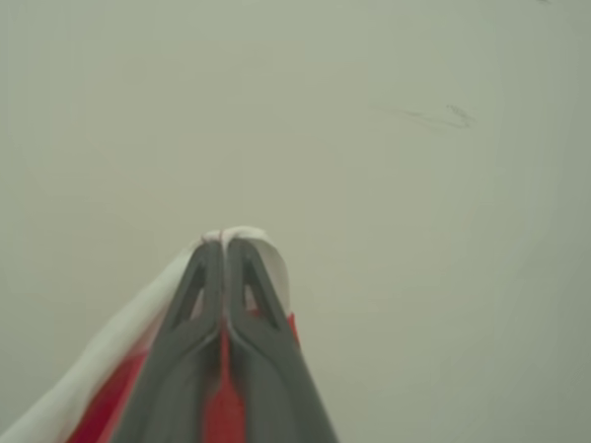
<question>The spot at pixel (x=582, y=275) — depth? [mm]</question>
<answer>448 mm</answer>
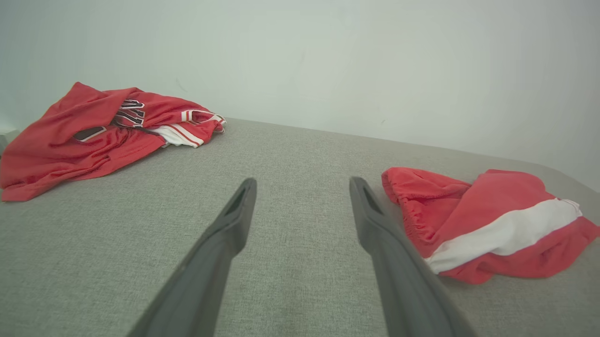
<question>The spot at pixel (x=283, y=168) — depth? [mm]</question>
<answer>333 mm</answer>
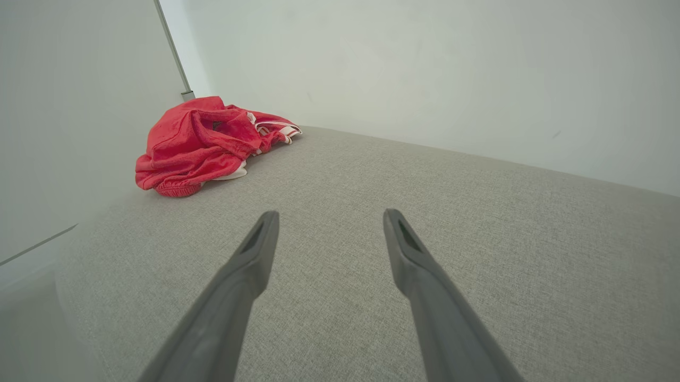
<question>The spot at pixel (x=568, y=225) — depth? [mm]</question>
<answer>227 mm</answer>
